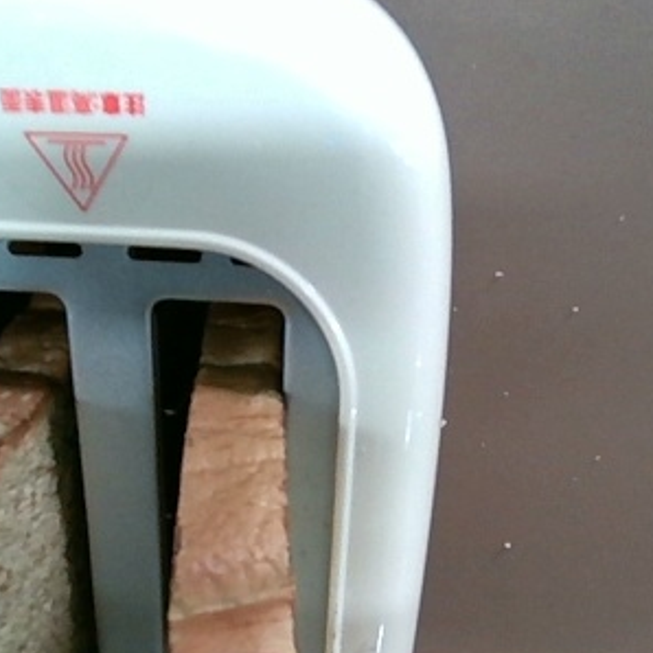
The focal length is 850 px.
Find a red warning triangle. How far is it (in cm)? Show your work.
Position in the image: (82, 158)
Endpoints: (76, 132), (76, 204)
Span in pixels = 204 - 132 = 72 px
Real span ≈ 1.2 cm
Depth = focal length × real span / span in pixels = 850 × 1.2 / 72 = 14.2 cm
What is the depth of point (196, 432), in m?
0.149
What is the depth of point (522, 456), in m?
0.344
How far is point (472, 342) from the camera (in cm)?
32.4
